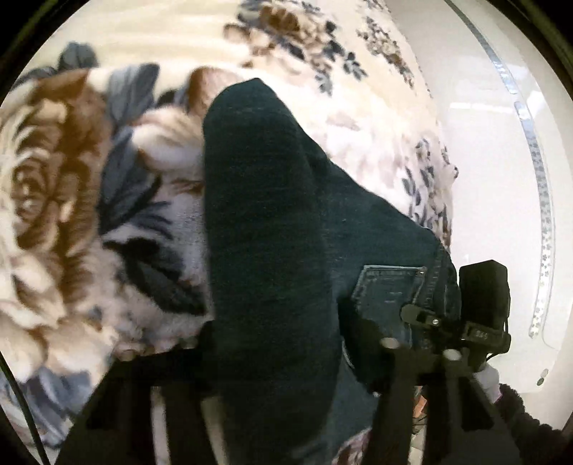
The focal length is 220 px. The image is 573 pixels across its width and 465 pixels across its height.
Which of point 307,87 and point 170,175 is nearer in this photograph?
point 170,175

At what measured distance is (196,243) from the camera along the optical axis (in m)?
0.110

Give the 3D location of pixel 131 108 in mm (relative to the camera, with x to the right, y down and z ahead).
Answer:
(-89, -73, 81)

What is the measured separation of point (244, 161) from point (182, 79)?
79 mm

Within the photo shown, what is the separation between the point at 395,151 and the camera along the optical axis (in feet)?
0.833

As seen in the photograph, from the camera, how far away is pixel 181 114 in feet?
0.325

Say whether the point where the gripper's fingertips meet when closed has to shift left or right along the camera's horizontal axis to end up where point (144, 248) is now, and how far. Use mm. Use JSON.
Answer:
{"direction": "left", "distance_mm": 76}

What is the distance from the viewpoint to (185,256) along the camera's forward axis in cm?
10.7

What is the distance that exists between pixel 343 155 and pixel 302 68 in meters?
0.096

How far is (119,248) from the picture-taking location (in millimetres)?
86

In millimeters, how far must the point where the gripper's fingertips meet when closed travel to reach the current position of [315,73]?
204

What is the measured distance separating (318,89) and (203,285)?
19.5 centimetres

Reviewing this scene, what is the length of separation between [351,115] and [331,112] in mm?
34

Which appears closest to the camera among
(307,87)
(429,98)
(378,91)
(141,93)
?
(141,93)

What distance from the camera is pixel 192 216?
0.108m

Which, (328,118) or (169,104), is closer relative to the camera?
(169,104)

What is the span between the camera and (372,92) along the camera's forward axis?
234 mm

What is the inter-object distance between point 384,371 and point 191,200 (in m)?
0.120

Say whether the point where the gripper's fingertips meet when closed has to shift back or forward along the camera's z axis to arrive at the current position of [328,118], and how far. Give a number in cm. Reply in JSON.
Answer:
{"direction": "forward", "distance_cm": 5.1}

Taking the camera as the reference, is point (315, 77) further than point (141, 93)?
Yes

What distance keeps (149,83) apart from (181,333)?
0.149 m

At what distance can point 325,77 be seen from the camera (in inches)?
7.03

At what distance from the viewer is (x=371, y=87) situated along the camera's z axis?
0.233 m

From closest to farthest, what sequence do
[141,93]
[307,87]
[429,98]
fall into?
[141,93]
[307,87]
[429,98]

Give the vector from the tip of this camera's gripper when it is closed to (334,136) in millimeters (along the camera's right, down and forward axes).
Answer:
(41, -131, 55)

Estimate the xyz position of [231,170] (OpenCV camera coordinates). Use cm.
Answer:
(-2.6, -3.1, 9.2)

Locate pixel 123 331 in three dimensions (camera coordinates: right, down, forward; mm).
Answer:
(-92, 50, 85)
